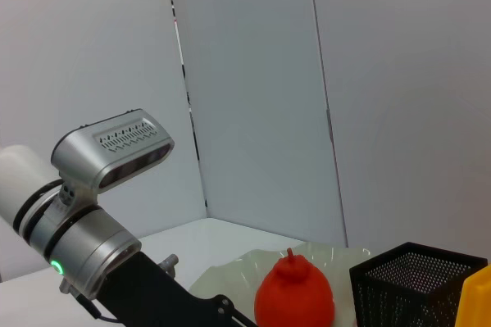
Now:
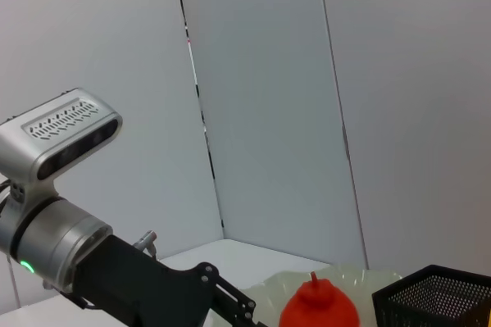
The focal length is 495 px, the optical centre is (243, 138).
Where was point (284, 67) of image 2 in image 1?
[271, 48]
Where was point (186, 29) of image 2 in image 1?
[173, 8]
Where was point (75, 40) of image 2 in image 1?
[59, 15]
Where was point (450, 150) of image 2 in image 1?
[430, 133]
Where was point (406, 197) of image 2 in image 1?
[386, 179]
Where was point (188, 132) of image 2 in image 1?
[173, 111]
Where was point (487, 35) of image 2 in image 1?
[470, 21]
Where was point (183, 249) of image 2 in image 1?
[166, 228]
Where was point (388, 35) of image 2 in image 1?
[374, 18]
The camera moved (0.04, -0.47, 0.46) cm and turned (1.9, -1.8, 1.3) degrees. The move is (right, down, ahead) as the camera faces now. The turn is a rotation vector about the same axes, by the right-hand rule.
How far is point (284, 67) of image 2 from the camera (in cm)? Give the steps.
In image 1: (271, 48)
Lens distortion: small
Without the rotation = (271, 48) rotated by (-1.9, 1.8, -1.3) degrees = (285, 64)
Shift in y = 64 - 67 = -3 px, too small to triangulate
Depth by eye ~ 77.0 cm
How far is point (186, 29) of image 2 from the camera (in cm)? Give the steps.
In image 1: (173, 8)
Lens distortion: small
Without the rotation = (173, 8) rotated by (-1.9, 1.8, -1.3) degrees = (187, 27)
Shift in y = 27 - 29 = -2 px, too small to triangulate
Depth by eye ~ 99.8 cm
